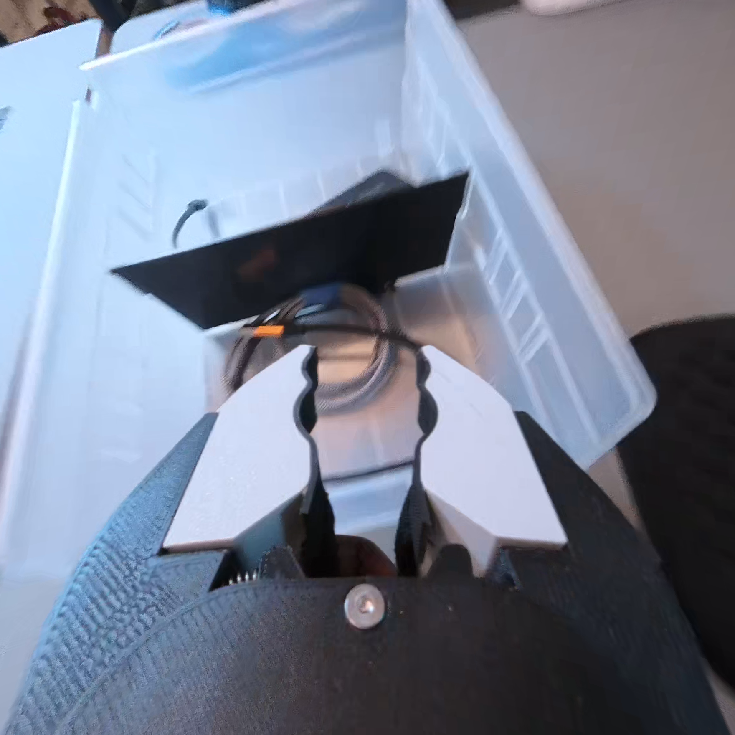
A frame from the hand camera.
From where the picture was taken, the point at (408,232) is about 20 cm away.
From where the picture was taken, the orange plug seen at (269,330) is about 21 cm away.
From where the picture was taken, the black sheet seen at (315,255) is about 20 cm away.
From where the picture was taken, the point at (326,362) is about 23 cm away.
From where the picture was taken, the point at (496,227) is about 16 cm away.
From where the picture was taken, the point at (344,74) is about 24 cm away.
